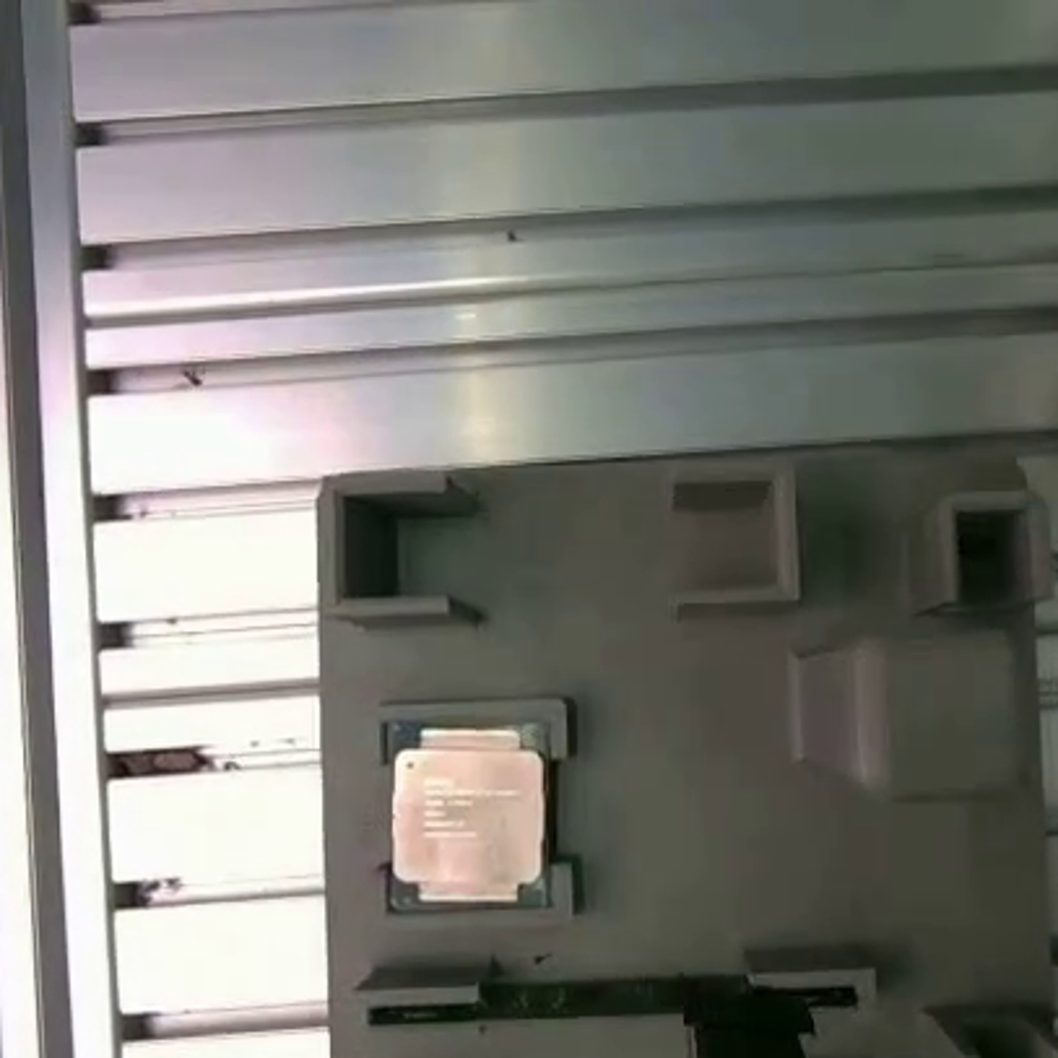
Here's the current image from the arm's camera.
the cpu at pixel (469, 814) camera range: 29.5 cm
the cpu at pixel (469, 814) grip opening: 4.3 cm
